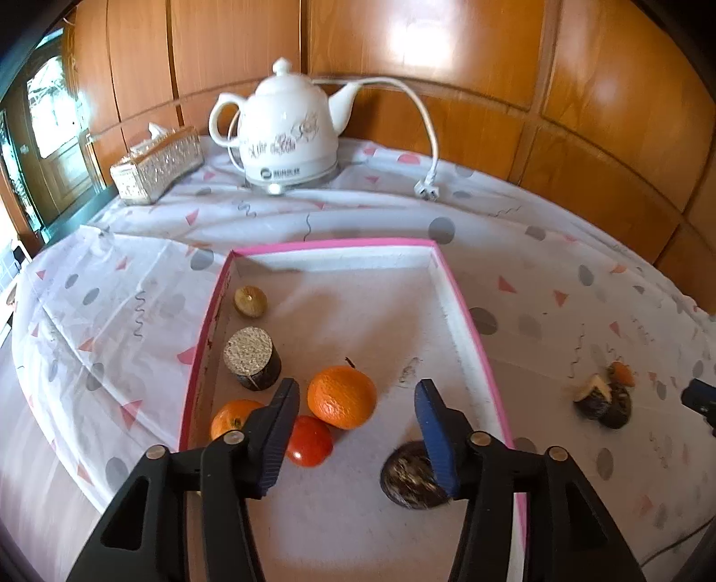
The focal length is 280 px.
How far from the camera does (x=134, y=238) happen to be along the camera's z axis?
11.62 inches

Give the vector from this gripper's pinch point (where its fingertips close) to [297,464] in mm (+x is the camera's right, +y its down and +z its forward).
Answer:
(-33, 51, 5)

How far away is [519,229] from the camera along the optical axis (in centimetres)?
28.7

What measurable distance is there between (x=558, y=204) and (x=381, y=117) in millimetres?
337

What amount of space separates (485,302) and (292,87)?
1.155 ft

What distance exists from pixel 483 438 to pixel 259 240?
279 mm

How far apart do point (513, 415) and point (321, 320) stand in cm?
16.5

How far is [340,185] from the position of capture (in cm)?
36.4

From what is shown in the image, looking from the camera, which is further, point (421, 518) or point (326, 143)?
point (326, 143)

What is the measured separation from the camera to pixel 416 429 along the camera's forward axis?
0.163 metres

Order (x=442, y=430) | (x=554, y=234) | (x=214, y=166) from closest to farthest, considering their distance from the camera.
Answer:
(x=442, y=430), (x=554, y=234), (x=214, y=166)

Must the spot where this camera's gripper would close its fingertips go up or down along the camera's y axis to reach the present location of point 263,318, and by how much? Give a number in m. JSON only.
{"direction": "up", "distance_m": 0.030}

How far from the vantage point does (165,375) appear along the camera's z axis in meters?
0.178

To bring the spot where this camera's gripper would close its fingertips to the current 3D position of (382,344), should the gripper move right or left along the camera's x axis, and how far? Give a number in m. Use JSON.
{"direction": "right", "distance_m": 0.020}

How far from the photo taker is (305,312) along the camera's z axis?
0.716 feet

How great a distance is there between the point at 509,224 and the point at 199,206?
41.8 centimetres

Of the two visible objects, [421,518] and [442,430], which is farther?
[421,518]

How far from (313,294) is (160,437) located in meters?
0.171

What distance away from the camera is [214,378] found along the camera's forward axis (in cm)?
17.5

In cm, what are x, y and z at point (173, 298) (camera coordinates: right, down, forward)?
(-18.1, -1.4, 23.0)

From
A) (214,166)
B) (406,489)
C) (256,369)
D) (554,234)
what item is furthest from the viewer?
(214,166)

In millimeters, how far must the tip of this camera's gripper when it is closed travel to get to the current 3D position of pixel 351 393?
14

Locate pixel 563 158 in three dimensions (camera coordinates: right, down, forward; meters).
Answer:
(0.334, -0.248, 0.296)

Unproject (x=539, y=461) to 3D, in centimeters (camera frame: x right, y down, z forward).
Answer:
(5.6, 4.6, 6.1)

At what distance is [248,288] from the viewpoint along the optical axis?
203mm

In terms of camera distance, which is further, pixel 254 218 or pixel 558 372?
pixel 254 218

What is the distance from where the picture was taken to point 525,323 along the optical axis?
226 millimetres
